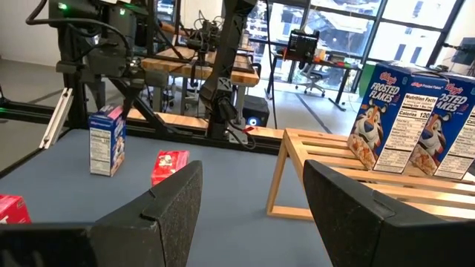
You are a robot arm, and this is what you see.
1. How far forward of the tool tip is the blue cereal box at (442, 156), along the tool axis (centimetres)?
~17.3 cm.
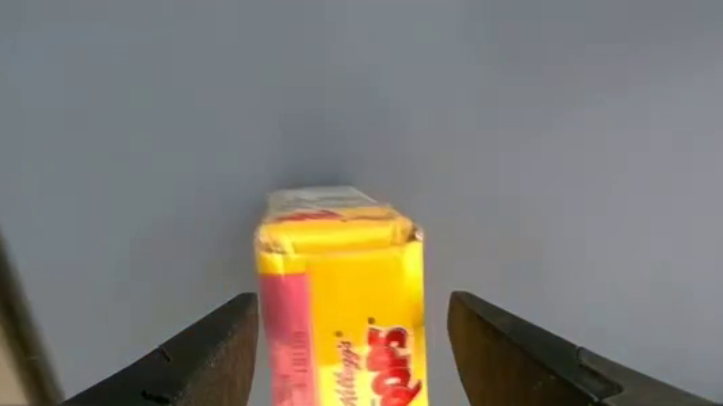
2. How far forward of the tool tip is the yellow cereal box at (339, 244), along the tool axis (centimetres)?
~0.5 cm.
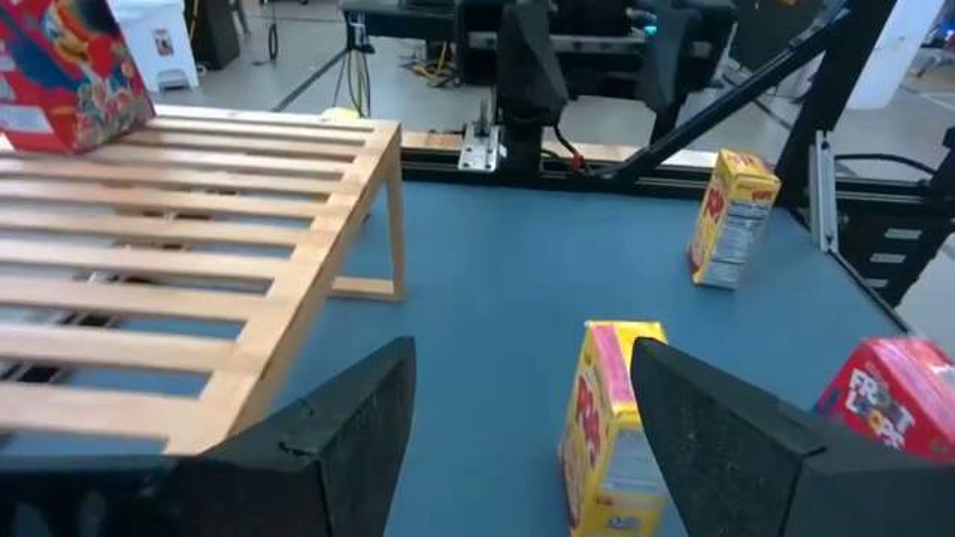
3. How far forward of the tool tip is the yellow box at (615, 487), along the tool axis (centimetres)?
~9.6 cm.
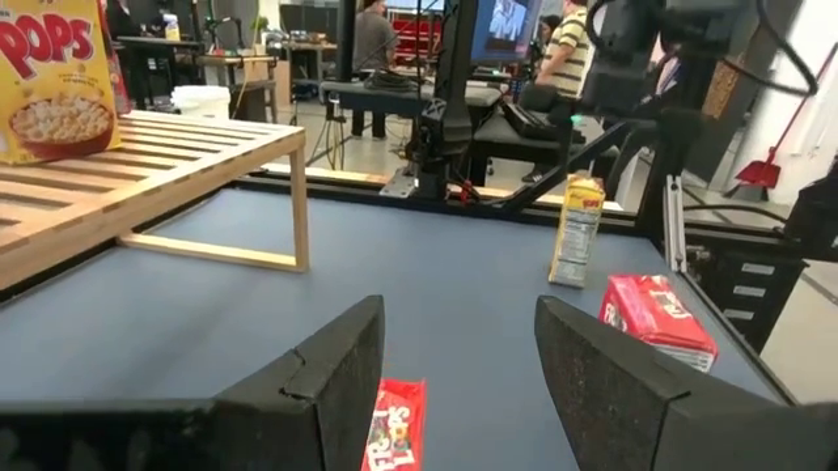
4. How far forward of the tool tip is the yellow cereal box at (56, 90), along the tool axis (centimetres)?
~19.3 cm.
